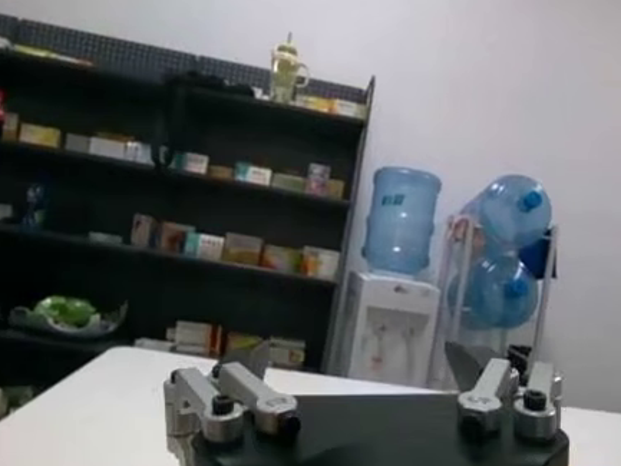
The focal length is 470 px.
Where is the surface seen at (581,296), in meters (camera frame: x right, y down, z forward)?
(1.260, 0.293, 2.114)

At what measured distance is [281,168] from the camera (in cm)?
202.2

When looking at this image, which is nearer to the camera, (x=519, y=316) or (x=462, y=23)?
(x=519, y=316)

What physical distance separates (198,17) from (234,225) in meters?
0.899

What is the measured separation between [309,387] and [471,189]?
168.0 centimetres

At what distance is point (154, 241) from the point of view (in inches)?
77.43

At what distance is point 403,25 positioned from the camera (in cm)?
209.2

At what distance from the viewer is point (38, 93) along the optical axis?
197.1 cm

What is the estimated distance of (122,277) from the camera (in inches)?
78.08

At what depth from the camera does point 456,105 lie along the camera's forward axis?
209.9 centimetres

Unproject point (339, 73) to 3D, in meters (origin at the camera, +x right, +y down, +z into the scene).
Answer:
(0.128, -0.695, 2.079)

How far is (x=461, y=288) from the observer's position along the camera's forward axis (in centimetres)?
177.4

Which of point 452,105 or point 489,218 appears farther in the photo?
point 452,105

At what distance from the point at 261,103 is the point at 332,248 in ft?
2.199

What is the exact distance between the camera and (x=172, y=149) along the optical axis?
1724 millimetres

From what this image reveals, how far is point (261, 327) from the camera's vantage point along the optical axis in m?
2.002

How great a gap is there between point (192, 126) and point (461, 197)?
1200 millimetres

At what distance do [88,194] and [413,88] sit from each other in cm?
145.9

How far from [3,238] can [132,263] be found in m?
0.509

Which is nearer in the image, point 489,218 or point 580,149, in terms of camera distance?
point 489,218

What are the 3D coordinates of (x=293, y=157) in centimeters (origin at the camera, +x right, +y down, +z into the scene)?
(-7.0, -32.1, 202.7)
